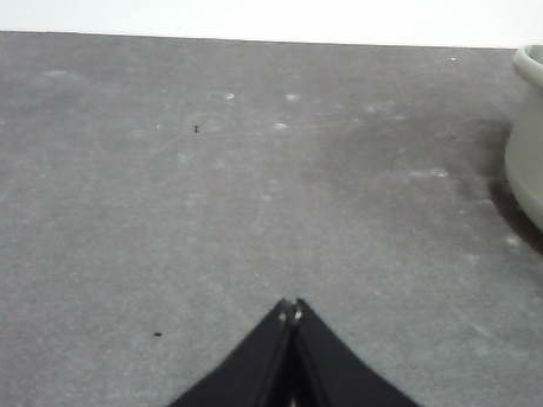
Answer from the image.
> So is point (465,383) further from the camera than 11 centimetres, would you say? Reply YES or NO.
YES
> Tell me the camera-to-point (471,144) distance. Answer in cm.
48.5 centimetres
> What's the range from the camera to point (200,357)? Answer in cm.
26.9 centimetres
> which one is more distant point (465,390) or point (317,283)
point (317,283)
